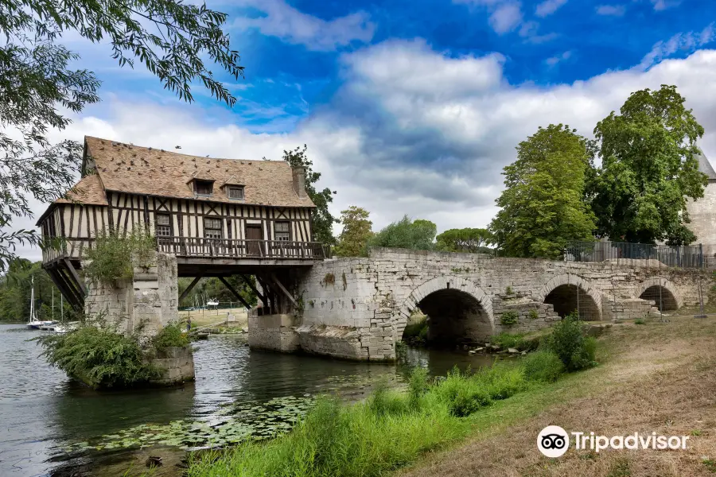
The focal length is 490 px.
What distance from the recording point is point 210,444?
6.82 metres

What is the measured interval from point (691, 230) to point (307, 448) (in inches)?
1253

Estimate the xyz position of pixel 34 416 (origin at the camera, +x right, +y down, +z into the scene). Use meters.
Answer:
(-5.98, 3.29, 9.06)

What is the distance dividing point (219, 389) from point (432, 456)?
7.22m

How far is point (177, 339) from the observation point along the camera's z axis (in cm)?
1152

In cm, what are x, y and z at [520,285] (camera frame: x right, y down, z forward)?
(571, 163, 1720)

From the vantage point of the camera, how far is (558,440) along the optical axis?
171 inches

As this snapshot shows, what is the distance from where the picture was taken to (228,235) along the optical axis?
59.7ft

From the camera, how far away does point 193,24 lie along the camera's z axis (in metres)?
4.29

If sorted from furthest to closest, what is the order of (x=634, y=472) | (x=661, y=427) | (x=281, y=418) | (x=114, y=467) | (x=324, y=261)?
(x=324, y=261)
(x=281, y=418)
(x=114, y=467)
(x=661, y=427)
(x=634, y=472)

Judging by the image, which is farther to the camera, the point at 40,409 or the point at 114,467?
the point at 40,409

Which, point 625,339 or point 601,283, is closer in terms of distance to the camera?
point 625,339

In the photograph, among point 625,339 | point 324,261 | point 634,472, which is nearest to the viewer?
point 634,472

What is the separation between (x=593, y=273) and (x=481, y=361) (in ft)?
25.3

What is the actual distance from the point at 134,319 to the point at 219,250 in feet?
21.7

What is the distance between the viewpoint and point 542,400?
6594mm

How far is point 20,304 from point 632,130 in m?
67.1

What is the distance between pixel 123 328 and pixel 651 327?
40.7ft

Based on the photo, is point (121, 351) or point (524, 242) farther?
point (524, 242)

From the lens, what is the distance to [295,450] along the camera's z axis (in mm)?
4949

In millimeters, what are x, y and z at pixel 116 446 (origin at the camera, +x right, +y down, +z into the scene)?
(-3392, 2922, 6887)

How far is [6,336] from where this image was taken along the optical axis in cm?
3466

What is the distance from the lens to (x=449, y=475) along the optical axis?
423 cm
